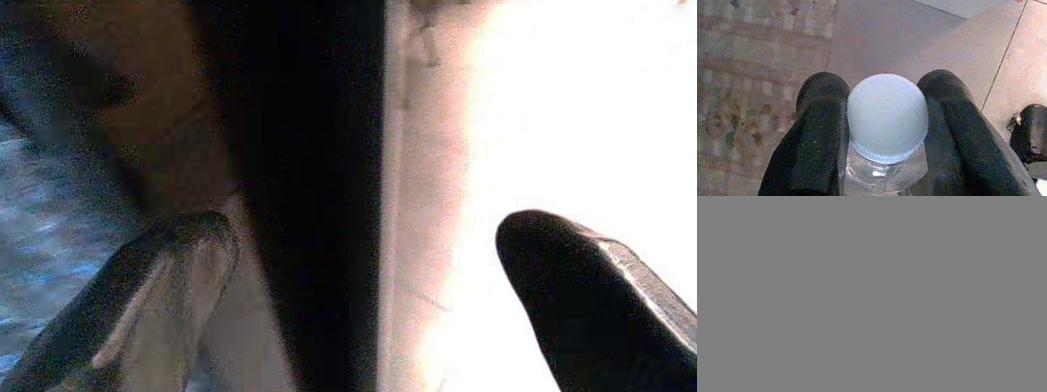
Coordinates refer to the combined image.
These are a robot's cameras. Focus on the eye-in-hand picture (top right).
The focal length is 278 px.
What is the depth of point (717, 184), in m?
0.72
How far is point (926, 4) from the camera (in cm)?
62.6
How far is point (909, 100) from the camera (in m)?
0.09
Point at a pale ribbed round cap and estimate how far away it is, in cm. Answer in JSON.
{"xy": [887, 119], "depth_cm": 8.3}
